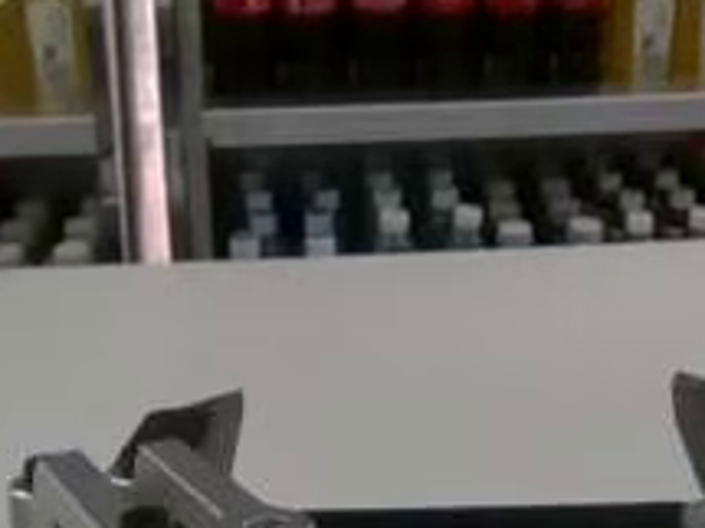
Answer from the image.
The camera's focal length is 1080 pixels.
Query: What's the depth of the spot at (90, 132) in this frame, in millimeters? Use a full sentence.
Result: The spot at (90, 132) appears at a camera distance of 1107 mm.
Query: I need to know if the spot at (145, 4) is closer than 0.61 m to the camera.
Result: No.
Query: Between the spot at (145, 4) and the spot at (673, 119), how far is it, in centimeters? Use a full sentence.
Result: The spot at (145, 4) lies at a distance from the spot at (673, 119) of about 56.3 cm.
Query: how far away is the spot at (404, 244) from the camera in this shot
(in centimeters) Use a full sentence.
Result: Relative to the camera, the spot at (404, 244) sits at a depth of 117.9 cm.
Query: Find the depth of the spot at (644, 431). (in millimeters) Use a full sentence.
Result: The camera is separated from the spot at (644, 431) by 460 mm.
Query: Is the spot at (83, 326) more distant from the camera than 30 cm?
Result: Yes.
